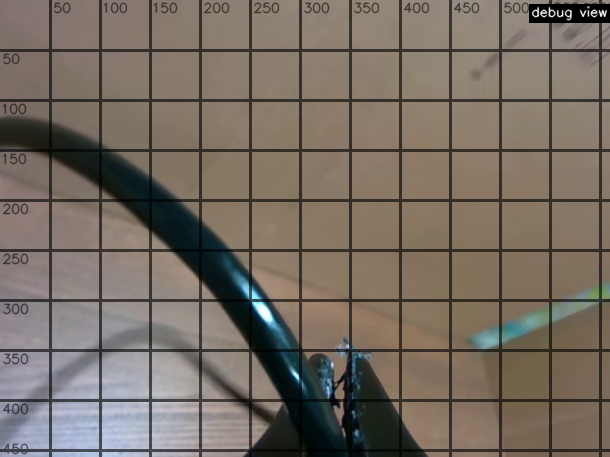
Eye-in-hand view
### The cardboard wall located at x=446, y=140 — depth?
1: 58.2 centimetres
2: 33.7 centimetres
1

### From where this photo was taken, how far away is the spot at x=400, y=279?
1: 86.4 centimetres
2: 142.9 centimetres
1

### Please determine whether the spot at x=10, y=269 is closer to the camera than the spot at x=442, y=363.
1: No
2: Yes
2

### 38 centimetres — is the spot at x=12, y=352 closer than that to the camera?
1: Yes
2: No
2

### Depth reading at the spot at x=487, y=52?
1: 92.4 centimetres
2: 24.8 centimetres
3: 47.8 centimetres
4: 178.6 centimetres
3

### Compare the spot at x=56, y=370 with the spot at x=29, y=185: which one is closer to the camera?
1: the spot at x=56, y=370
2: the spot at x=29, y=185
1

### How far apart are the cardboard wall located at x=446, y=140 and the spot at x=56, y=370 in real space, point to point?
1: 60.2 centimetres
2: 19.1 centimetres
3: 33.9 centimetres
1

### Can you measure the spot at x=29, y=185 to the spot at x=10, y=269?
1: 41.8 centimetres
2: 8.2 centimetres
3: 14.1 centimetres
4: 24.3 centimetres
3

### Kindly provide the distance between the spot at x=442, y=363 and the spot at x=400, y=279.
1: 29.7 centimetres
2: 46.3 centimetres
1

